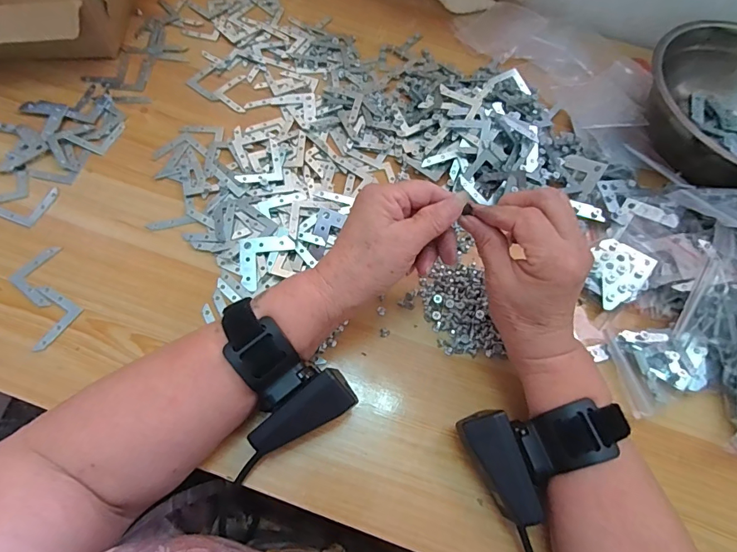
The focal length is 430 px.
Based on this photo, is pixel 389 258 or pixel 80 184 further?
pixel 80 184

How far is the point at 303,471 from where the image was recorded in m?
0.30

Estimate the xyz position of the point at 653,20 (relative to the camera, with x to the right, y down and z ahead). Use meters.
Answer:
(0.342, -0.307, 0.522)

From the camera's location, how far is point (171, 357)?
0.26 meters

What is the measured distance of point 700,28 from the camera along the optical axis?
456 millimetres

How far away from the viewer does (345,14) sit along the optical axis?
531 millimetres

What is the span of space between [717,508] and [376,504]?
25.3 cm

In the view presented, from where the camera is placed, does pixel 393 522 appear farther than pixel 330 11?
No

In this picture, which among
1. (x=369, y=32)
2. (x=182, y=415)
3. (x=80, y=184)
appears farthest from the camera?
(x=369, y=32)

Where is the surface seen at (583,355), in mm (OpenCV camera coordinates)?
(141, 52, 286)

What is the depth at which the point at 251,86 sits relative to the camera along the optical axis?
45.7 centimetres

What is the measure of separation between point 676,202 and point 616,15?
290 millimetres

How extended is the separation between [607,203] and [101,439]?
1.451 feet

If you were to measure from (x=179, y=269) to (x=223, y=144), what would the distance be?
13.9cm

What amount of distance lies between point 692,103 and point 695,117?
22 millimetres

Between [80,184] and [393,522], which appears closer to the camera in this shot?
[393,522]

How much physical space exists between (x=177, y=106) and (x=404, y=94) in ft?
0.78

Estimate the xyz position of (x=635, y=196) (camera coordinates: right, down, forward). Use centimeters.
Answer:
(25.4, -7.6, 41.4)

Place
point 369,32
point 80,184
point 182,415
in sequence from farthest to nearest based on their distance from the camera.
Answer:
point 369,32
point 80,184
point 182,415

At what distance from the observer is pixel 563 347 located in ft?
0.92

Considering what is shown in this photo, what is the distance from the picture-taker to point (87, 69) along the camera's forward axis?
0.45 metres

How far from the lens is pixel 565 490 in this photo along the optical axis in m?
0.27

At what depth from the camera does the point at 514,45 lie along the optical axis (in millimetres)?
510
